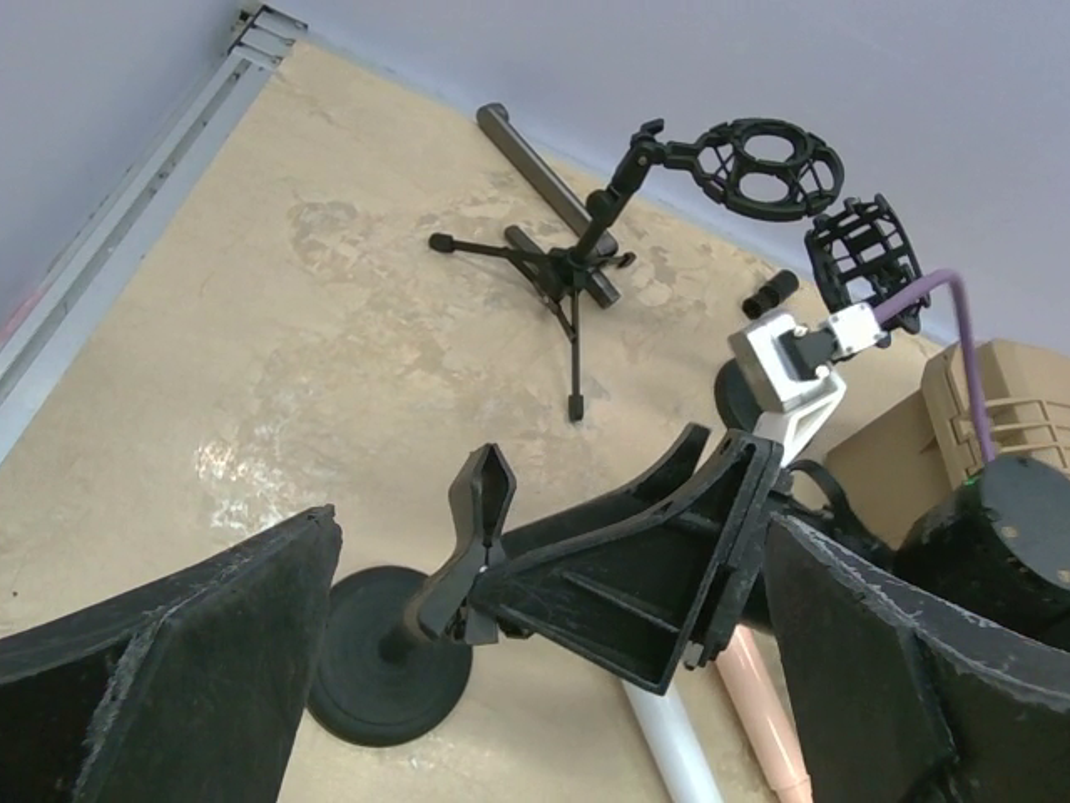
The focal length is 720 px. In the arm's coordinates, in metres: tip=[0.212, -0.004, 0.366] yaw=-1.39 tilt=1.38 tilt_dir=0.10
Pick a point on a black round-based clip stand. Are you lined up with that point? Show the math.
Black round-based clip stand: pixel (382, 670)
Where the gripper would land, going straight down: (352, 718)
Offset right in the image ≈ 0.013 m
Offset up in the image ≈ 0.028 m
Image right, in the arm's axes = (cos(yaw), sin(yaw)) = (cos(-1.39), sin(-1.39)) = (0.180, -0.984)
Image up, in the arm's axes = (-sin(yaw), cos(yaw)) = (0.984, 0.180)
Move = offset right * image right + offset up * image up = 0.013 * (0.180, -0.984) + 0.028 * (0.984, 0.180) = (0.030, -0.008) m
Goal = tip + move = (0.212, -0.004) + (0.030, -0.008) = (0.242, -0.012) m
Length of the move = sqrt(0.030^2 + (-0.008)^2) = 0.031 m
Lined up (within 0.02 m)? 0.031 >= 0.02, so no
